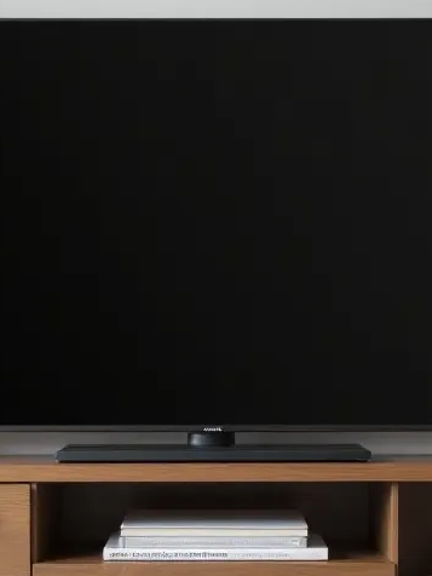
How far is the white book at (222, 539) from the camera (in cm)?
248.2
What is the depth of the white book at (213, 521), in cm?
253.3
